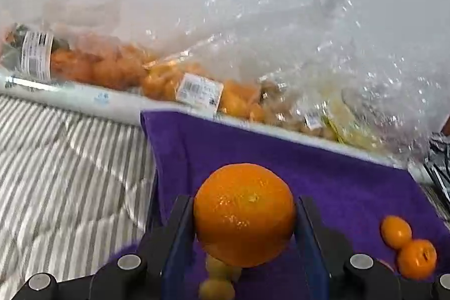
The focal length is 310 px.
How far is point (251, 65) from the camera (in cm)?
41.7
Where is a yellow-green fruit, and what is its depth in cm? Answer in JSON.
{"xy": [214, 291], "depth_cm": 17.7}
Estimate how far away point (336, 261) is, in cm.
7.8
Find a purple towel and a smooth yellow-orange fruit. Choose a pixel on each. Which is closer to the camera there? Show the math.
Purple towel: at (353, 192), depth ≈ 35.6 cm
Smooth yellow-orange fruit: at (244, 214), depth ≈ 10.3 cm
Compare the depths: 10.3 < 35.6
Closer: smooth yellow-orange fruit
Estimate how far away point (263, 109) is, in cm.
41.1
